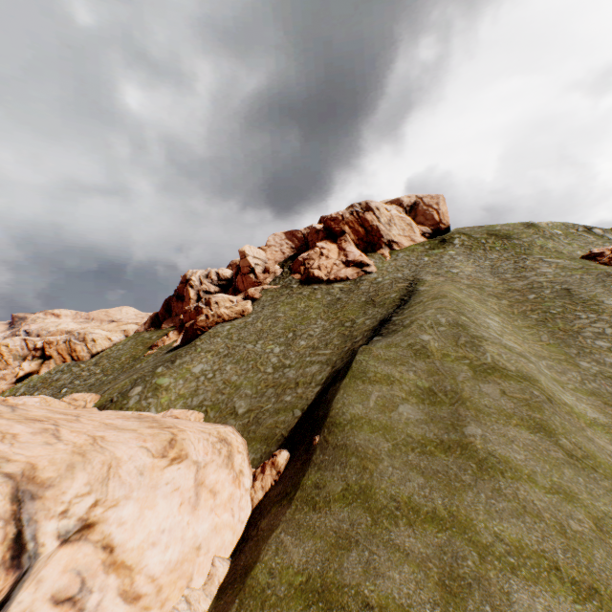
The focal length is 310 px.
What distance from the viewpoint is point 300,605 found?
8039 mm

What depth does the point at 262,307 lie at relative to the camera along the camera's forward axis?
4631 centimetres

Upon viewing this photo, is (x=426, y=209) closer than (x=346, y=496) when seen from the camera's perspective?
No

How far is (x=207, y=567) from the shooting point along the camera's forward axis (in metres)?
10.6

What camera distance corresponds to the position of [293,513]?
441 inches

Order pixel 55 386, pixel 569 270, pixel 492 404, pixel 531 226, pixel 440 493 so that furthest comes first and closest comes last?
pixel 531 226 > pixel 55 386 > pixel 569 270 > pixel 492 404 > pixel 440 493

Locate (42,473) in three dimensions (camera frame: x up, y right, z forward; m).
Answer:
(-4.58, -7.19, 8.35)

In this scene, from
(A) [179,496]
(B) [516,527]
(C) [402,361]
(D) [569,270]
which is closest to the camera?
(B) [516,527]

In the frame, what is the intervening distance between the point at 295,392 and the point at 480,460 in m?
15.8

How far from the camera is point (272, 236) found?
218 ft

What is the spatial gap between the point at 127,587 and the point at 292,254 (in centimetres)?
5805

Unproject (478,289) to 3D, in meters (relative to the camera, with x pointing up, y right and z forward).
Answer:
(1.91, 19.69, 34.91)

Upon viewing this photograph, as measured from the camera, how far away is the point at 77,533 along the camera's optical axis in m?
8.17

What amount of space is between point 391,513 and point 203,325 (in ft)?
124

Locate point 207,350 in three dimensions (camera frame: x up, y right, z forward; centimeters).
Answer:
(-540, -1202, 3716)

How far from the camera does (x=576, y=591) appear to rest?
303 inches

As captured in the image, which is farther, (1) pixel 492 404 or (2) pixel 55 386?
(2) pixel 55 386

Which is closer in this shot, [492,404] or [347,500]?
[347,500]

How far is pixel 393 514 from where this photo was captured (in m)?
9.88

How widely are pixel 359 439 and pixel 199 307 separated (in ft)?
148

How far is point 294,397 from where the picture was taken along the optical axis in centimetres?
2466

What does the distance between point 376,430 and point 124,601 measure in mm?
9957

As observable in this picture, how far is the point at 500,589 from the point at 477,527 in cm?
159
